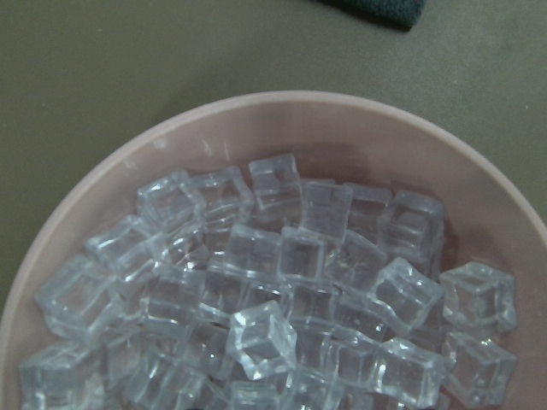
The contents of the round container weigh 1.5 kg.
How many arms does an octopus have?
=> An octopus has eight arms.
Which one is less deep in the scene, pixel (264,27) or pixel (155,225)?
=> Pixel (155,225) is the nearer one.
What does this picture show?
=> A round pinkish container holding many clear, ice-like cubes sits on a plain grey-brown surface, with part of a dark object at the top edge.
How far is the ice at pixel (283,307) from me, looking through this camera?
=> I'd estimate 175 mm.
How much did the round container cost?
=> I can't tell its price from the photo.
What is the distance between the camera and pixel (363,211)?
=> About 179 mm.
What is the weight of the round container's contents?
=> They weigh 1.5 kg.
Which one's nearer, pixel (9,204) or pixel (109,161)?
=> Looks like pixel (109,161).
